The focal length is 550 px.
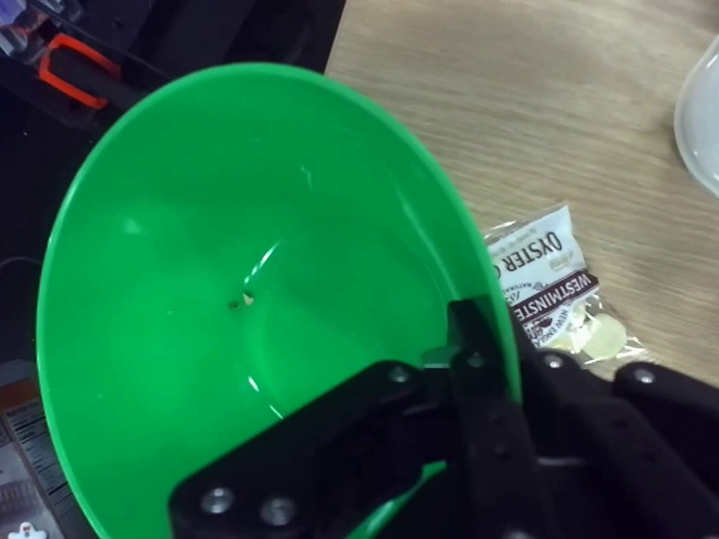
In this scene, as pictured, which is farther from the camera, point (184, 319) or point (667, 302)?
point (667, 302)

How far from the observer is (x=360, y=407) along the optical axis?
0.354 feet

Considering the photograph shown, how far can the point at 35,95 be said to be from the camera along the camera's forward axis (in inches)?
12.31

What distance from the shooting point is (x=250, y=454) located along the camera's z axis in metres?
0.10

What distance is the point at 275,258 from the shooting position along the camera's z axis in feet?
0.72

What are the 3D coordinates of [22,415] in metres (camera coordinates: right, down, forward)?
(-0.296, 0.129, 0.499)

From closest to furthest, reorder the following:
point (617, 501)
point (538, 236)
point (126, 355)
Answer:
1. point (617, 501)
2. point (126, 355)
3. point (538, 236)

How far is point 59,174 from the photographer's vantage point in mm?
328

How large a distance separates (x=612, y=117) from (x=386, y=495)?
227 millimetres

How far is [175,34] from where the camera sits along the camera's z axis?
1.007ft

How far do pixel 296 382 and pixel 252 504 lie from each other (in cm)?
14.0

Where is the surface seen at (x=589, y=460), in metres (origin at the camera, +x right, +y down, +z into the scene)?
(0.039, 0.033, 0.092)

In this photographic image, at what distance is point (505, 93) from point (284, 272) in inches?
5.68

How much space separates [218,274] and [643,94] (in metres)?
0.22

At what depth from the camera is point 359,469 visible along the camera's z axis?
115 mm

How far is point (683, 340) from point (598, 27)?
16.1cm

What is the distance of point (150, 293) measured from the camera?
0.686 ft

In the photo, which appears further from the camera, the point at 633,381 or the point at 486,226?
the point at 486,226

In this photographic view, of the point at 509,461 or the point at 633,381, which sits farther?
the point at 633,381

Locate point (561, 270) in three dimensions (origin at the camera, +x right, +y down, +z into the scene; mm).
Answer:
(97, 1, 261)

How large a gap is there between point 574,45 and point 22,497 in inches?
21.94

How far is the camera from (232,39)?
0.994 feet

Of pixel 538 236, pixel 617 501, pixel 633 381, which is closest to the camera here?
pixel 617 501
